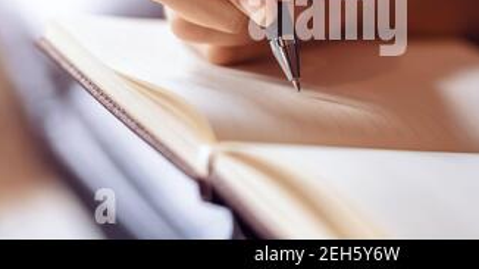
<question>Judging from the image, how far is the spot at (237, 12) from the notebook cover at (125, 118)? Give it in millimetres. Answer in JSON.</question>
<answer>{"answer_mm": 77}</answer>
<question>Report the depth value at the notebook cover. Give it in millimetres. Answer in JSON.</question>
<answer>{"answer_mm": 513}</answer>
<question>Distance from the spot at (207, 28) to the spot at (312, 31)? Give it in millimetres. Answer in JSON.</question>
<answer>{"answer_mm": 83}</answer>
